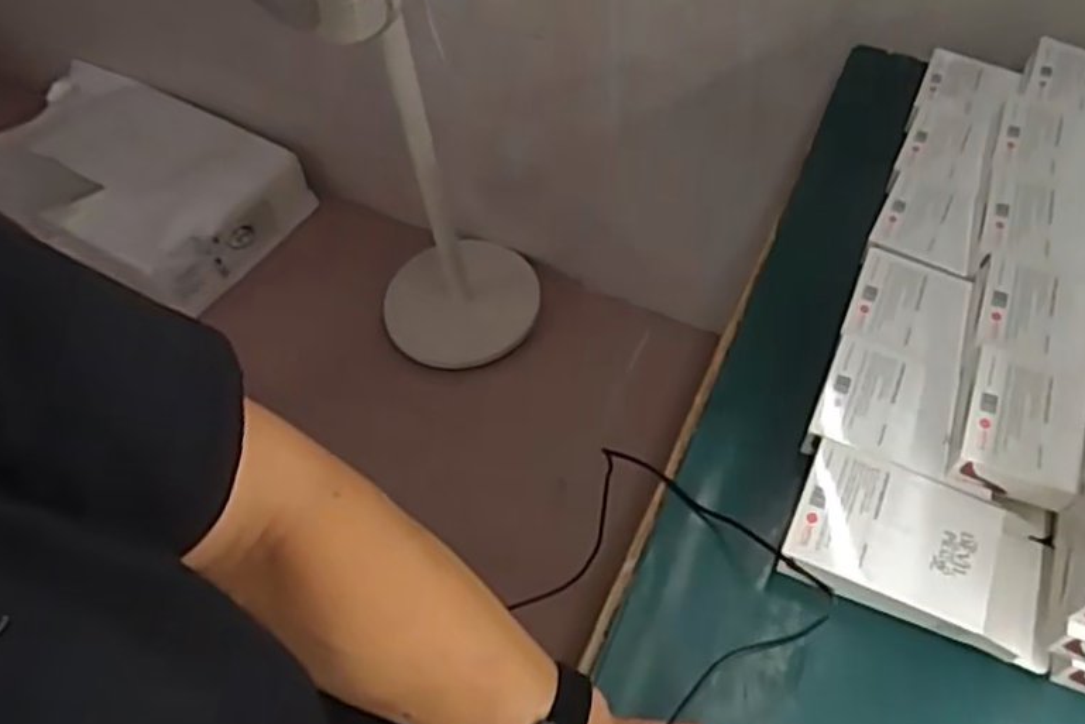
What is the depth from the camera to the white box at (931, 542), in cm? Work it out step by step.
Edge pixels: (797, 504), (1041, 601)
Actual span across the view ≈ 18.4 cm
Apparent span = sqrt((1041 - 797)^2 + (601 - 504)^2) = 263 px
Focal length ≈ 880 px
Depth = focal length * actual span / apparent span = 880 * 18.4 / 263 = 61.6 cm
